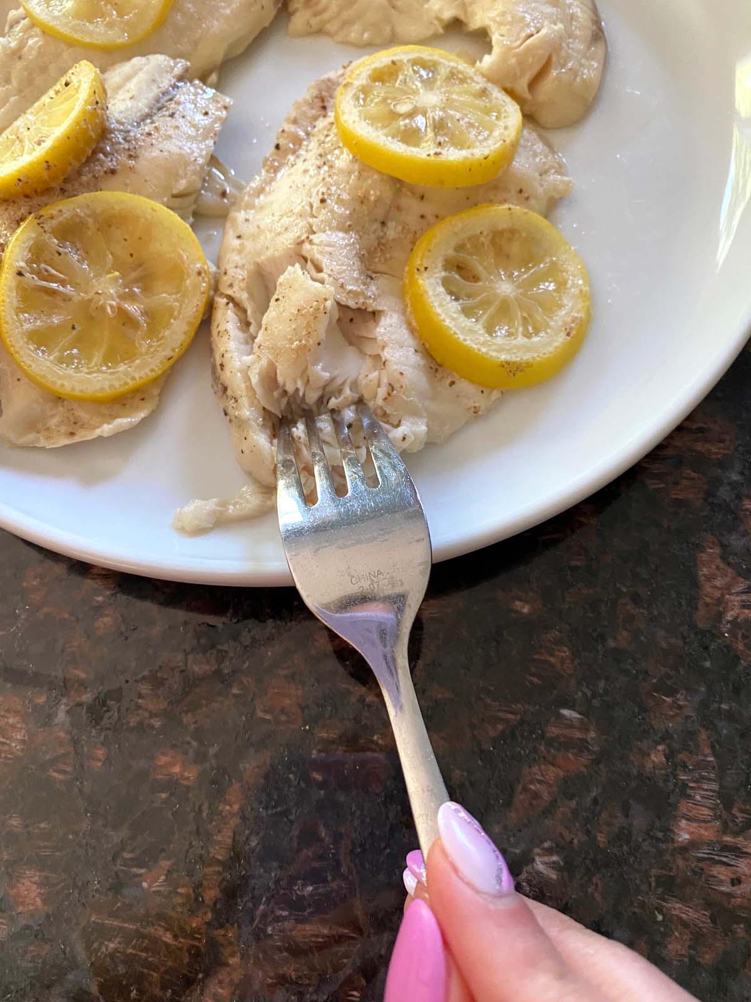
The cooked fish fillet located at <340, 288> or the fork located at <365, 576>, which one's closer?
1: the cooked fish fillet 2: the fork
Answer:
2: the fork
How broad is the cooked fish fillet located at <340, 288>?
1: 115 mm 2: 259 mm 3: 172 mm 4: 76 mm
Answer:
4: 76 mm
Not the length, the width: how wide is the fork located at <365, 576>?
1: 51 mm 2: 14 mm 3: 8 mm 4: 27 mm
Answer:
4: 27 mm
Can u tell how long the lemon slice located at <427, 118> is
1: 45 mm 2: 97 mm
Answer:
1: 45 mm
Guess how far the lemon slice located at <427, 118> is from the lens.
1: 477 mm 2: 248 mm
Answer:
2: 248 mm
